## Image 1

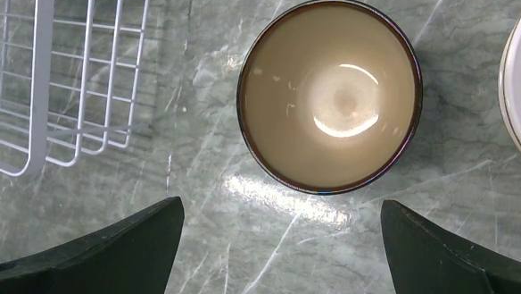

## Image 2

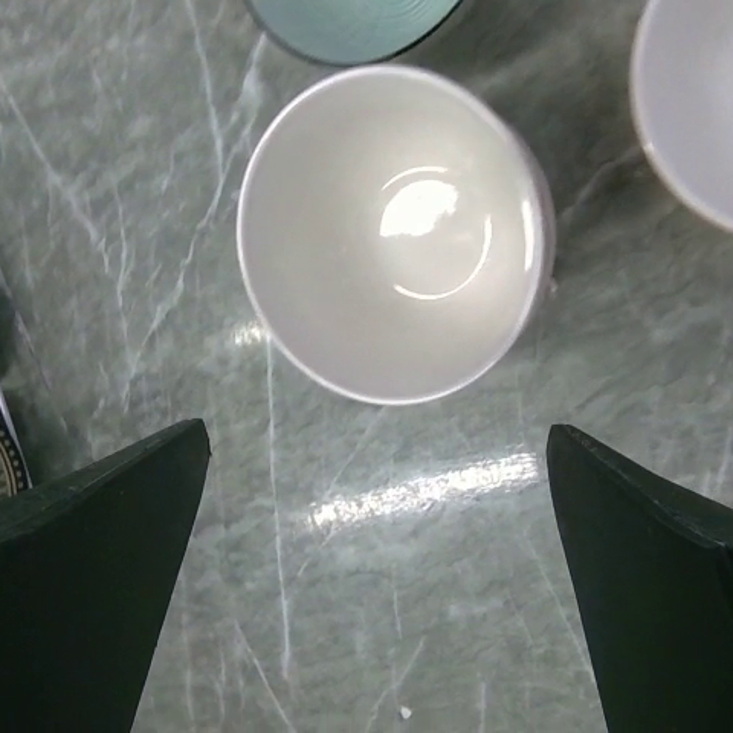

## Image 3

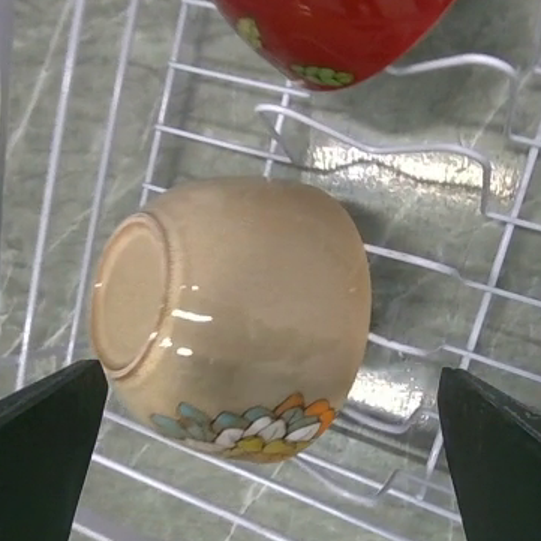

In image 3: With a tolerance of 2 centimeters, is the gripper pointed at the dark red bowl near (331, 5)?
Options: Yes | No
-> No
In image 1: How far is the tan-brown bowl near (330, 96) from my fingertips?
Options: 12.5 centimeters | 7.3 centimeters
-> 12.5 centimeters
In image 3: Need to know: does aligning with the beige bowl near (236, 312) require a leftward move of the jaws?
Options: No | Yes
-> Yes
